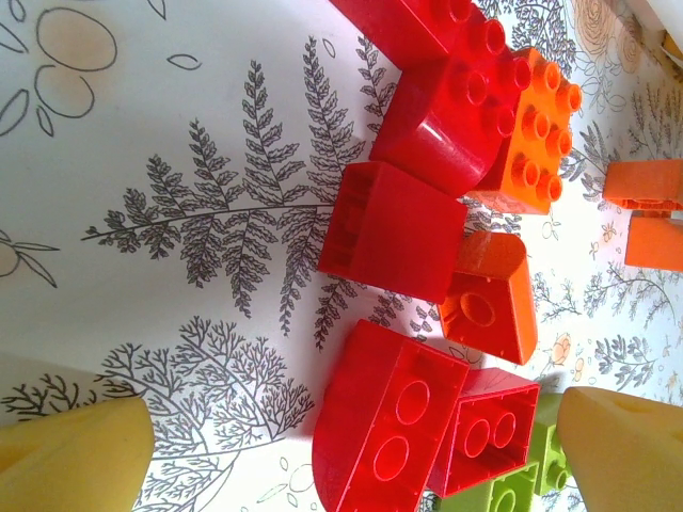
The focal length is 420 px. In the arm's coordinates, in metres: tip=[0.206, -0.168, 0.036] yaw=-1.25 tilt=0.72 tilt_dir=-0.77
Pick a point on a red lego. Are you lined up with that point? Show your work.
Red lego: pixel (395, 388)
Where the gripper would land, going straight down: (291, 370)
Offset right in the picture: about 0.020 m
Offset up in the picture: about -0.003 m
Picture right, in the arm's axes = (cos(yaw), sin(yaw)) = (cos(-1.25), sin(-1.25)) = (0.315, -0.949)
Picture up, in the arm's axes = (-sin(yaw), cos(yaw)) = (0.949, 0.315)
Move = offset right * picture right + offset up * picture up = 0.020 * (0.315, -0.949) + (-0.003) * (0.949, 0.315) = (0.003, -0.020) m
New position = tip + move = (0.206, -0.168) + (0.003, -0.020) = (0.209, -0.188) m
Length of the move = sqrt(0.003^2 + (-0.020)^2) = 0.02022 m
Lined up (within 0.02 m)? 0.02022 >= 0.02, so no
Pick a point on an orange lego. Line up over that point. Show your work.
Orange lego: pixel (523, 184)
Where the gripper would land, going straight down: (291, 370)
Offset right in the picture: about 0.072 m
Offset up in the picture: about 0.051 m
Picture right, in the arm's axes = (cos(yaw), sin(yaw)) = (cos(-1.25), sin(-1.25)) = (0.315, -0.949)
Picture up, in the arm's axes = (-sin(yaw), cos(yaw)) = (0.949, 0.315)
Move = offset right * picture right + offset up * picture up = 0.072 * (0.315, -0.949) + 0.051 * (0.949, 0.315) = (0.071, -0.052) m
New position = tip + move = (0.206, -0.168) + (0.071, -0.052) = (0.277, -0.220) m
Length of the move = sqrt(0.071^2 + (-0.052)^2) = 0.088 m
Lined up before moving (within 0.02 m)? 0.088 >= 0.02, so no
